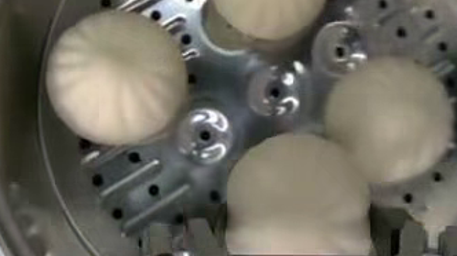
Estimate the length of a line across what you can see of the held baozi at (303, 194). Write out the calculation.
Real size ≈ 7.1 cm
Endpoints: (227, 194), (369, 194)
Size in the image = 369 - 227 = 142 px
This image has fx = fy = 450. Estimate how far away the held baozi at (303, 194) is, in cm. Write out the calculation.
Depth = focal length · real size / size in the image = 450 · 7.1 / 142 = 22.5 cm
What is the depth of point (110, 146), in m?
0.272
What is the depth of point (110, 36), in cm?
23.6
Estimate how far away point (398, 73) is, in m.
0.255
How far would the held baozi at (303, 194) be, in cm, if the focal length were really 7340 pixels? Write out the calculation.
Depth = focal length · real size / size in the image = 7340 · 7.1 / 142 = 367.0 cm
